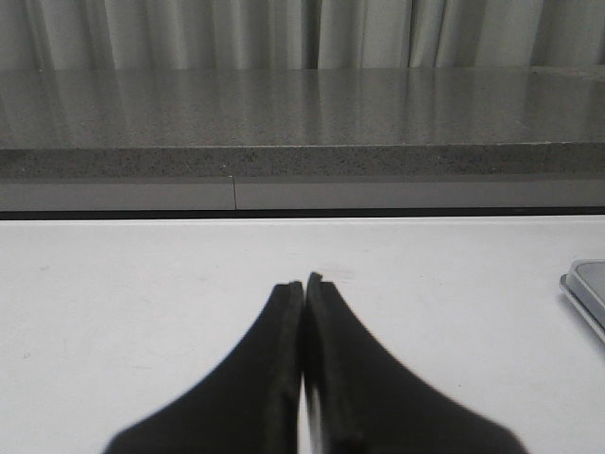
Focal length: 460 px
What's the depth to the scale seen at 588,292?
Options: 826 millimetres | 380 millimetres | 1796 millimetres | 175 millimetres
380 millimetres

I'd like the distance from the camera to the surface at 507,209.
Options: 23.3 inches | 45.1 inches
23.3 inches

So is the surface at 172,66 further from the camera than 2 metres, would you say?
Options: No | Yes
No

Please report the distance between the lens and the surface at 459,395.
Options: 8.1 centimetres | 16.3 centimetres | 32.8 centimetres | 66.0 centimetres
32.8 centimetres

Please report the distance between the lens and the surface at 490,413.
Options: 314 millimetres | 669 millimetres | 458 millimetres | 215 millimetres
314 millimetres

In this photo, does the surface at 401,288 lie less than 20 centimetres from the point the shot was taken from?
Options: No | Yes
No

